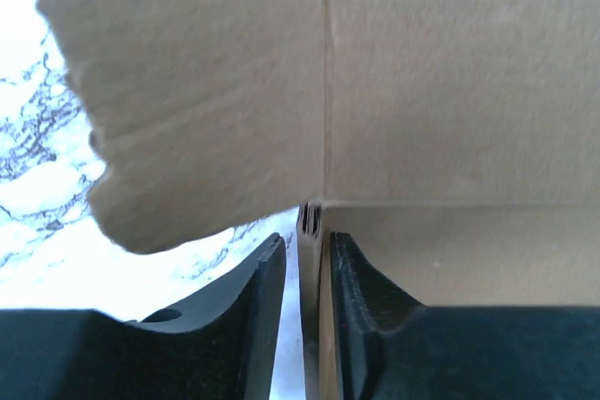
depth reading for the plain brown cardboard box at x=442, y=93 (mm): 87
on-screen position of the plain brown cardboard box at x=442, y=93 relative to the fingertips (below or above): above
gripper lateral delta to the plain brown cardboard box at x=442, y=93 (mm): 33 to the right
